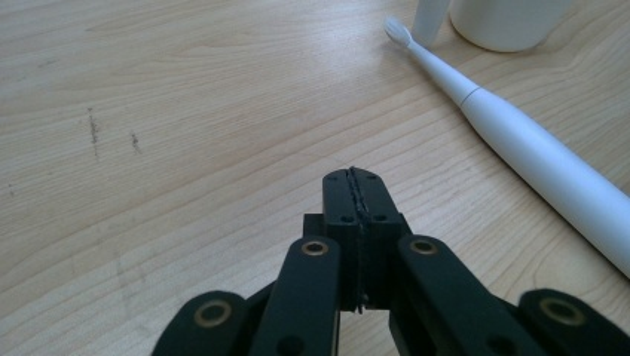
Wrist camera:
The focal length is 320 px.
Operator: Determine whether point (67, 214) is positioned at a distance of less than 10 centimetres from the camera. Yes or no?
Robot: No.
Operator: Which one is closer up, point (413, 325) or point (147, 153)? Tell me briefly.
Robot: The closer one is point (413, 325).
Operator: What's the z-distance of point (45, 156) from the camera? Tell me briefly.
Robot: Looks like 17.7 centimetres.
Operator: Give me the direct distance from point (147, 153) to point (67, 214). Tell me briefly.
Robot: Somewhere around 4.8 centimetres.
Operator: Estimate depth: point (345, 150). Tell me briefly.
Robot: It's roughly 18.3 centimetres from the lens.
